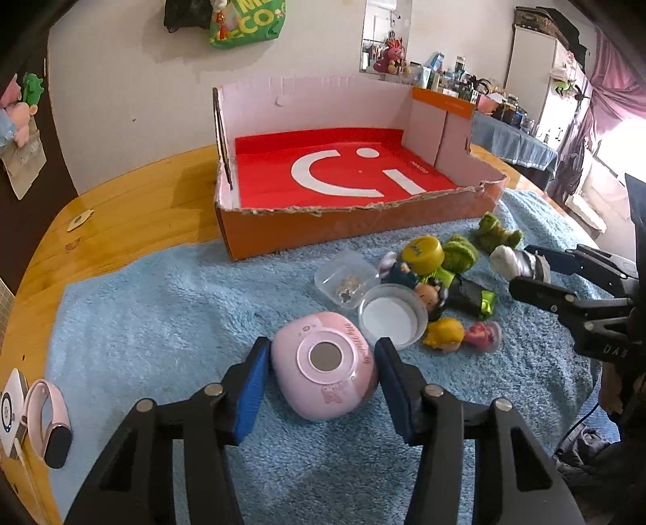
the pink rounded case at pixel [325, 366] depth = 10 centimeters
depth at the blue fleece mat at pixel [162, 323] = 14 centimeters
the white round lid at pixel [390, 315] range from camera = 15 centimeters
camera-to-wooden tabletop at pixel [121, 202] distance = 25 centimeters
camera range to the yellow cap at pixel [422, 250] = 16 centimeters
